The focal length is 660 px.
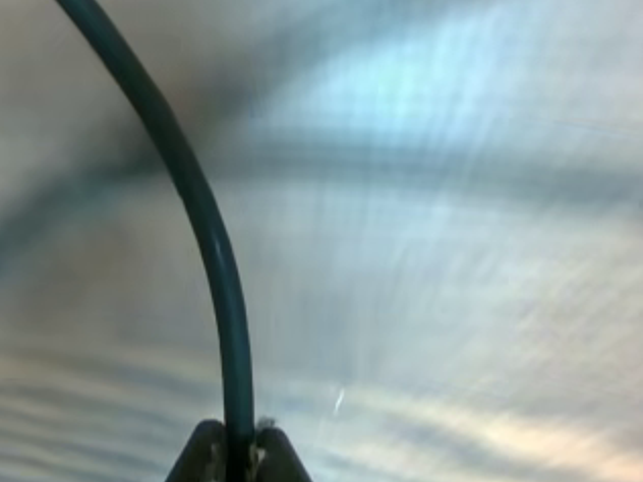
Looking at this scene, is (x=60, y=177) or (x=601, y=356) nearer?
(x=60, y=177)

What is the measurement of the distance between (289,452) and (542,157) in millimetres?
97

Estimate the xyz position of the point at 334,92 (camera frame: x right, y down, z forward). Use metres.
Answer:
(0.002, -0.032, 0.142)

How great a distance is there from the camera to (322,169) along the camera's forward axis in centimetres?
14.4

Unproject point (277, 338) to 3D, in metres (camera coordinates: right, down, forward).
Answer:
(-0.010, 0.022, 0.150)

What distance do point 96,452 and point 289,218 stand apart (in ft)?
0.230

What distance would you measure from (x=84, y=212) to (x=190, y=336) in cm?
3.6

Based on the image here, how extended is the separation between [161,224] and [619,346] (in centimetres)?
10.9

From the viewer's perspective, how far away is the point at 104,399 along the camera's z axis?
14.7 cm

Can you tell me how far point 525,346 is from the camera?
158 mm

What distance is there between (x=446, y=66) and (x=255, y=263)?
5.9 centimetres

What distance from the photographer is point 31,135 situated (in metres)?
0.134

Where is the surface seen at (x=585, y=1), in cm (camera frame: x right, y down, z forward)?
(5.6, -5.1, 14.6)

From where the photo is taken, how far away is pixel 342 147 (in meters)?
0.144

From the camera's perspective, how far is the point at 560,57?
14.8 cm

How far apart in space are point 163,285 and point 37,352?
1.28 inches

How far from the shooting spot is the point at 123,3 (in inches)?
5.22

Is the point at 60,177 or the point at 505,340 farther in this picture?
the point at 505,340

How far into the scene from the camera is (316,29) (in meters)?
0.139

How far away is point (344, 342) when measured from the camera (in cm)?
15.2
